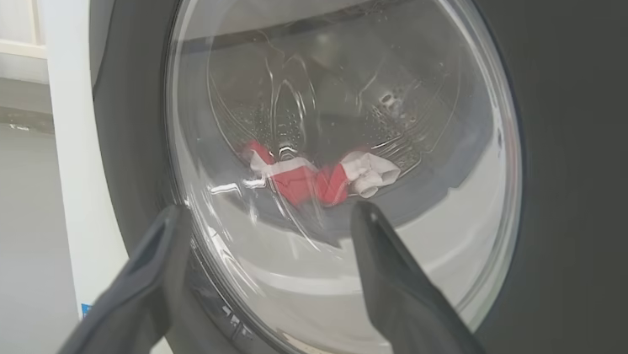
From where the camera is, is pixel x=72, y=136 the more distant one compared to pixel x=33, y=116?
No
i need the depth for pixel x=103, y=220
47.8 centimetres
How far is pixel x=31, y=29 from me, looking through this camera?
117.1 centimetres
